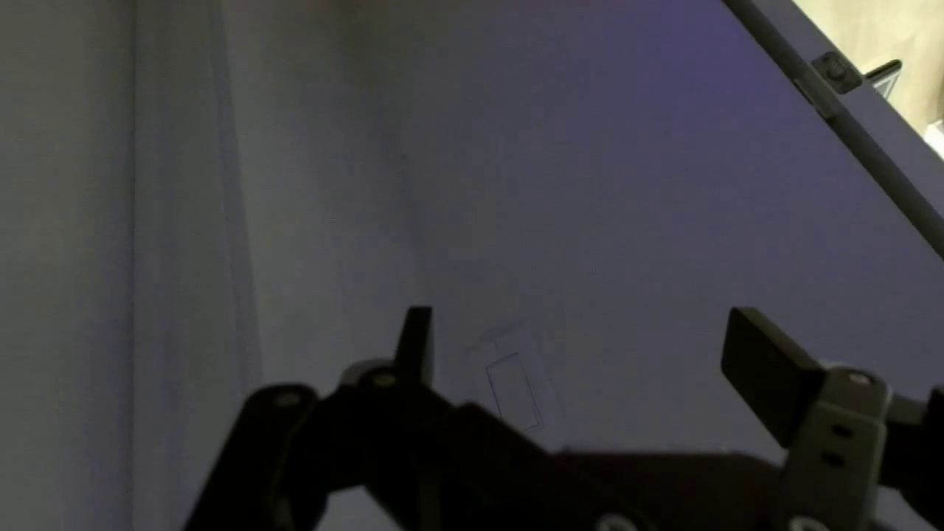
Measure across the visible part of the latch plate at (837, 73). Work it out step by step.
Physical size ≈ 5.1 cm
Edge pixels: (823, 54), (852, 88)
Size in pixels = √((852 - 823)² + (88 - 54)²) = 45 px
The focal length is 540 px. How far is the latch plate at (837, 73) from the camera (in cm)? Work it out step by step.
Distance = focal length × physical size / size in pixels = 540 × 5.1 / 45 = 61.2 cm
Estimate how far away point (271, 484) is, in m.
0.085
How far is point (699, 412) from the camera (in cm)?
39.6
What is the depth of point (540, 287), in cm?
48.6
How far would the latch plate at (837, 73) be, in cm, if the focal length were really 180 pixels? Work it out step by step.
Distance = focal length × physical size / size in pixels = 180 × 5.1 / 45 = 20.4 cm
